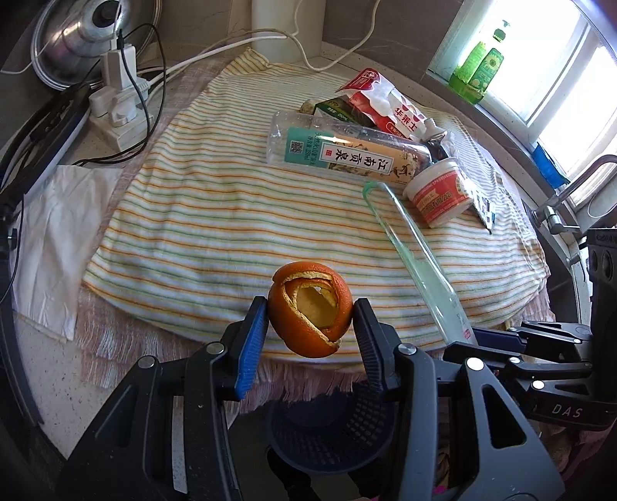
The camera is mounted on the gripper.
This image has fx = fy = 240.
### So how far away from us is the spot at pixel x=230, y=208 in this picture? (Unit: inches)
7.2

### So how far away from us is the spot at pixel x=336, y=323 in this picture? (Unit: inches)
4.2

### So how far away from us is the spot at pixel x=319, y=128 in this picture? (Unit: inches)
7.1

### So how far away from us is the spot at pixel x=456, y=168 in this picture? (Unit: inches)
7.4

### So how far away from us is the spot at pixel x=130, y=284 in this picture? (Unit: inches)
5.2

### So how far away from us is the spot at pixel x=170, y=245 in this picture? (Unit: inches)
6.1

